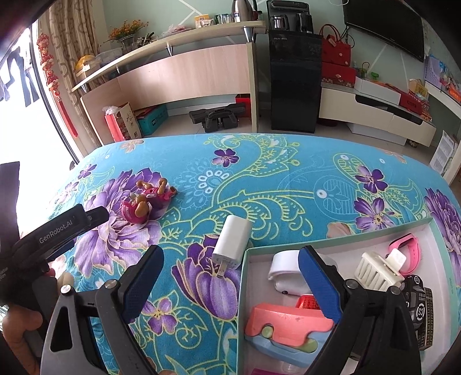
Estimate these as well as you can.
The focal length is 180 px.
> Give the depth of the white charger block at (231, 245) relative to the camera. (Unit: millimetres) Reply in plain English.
The distance from the camera to the white charger block at (231, 245) is 154 mm.
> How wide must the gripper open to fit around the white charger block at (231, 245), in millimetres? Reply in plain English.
The width across the white charger block at (231, 245) works out to 26 mm.
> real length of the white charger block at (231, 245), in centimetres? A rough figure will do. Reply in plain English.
The true length of the white charger block at (231, 245), not its pixel size, is 6 cm.
